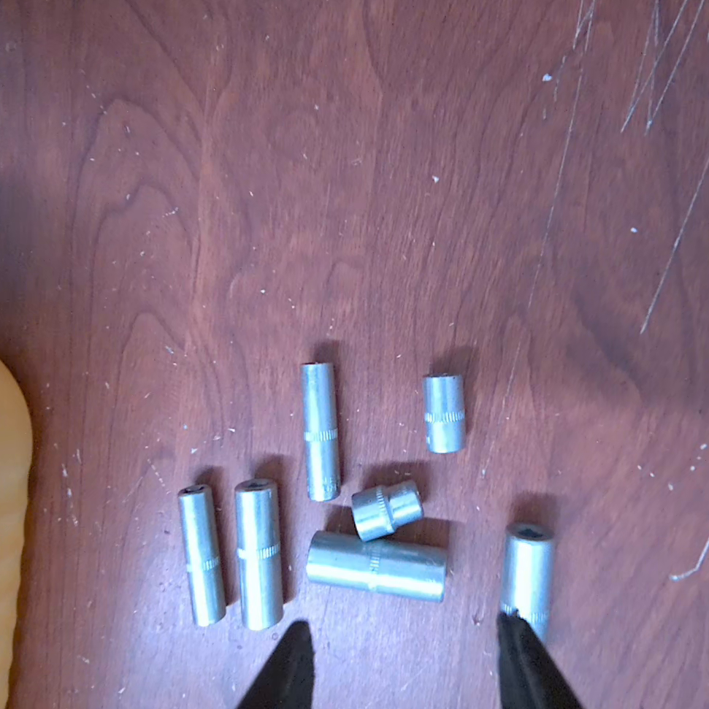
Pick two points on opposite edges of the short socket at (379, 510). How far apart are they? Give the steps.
Actual span ~ 2.3 cm
Edge pixels: (354, 518), (420, 499)
Span in pixels = sqrt((420 - 354)**2 + (518 - 499)**2) = 69 px
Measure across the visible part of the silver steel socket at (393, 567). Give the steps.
Actual span ~ 4.7 cm
Edge pixels: (308, 554), (445, 576)
Span in pixels = sqrt((445 - 308)**2 + (576 - 554)**2) = 139 px
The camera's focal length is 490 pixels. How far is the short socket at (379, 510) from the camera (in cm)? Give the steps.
Distance from the camera = focal length * actual span / span in pixels = 490 * 2.3 / 69 = 16.3 cm
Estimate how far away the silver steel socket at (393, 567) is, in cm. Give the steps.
Distance from the camera = focal length * actual span / span in pixels = 490 * 4.7 / 139 = 16.6 cm
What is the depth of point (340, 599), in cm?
18.2
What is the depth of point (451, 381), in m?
0.160
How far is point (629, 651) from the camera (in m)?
0.169
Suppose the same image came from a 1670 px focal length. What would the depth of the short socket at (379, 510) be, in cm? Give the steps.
Distance from the camera = focal length * actual span / span in pixels = 1670 * 2.3 / 69 = 55.7 cm
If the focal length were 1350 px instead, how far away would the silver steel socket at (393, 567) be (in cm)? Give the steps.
Distance from the camera = focal length * actual span / span in pixels = 1350 * 4.7 / 139 = 45.6 cm
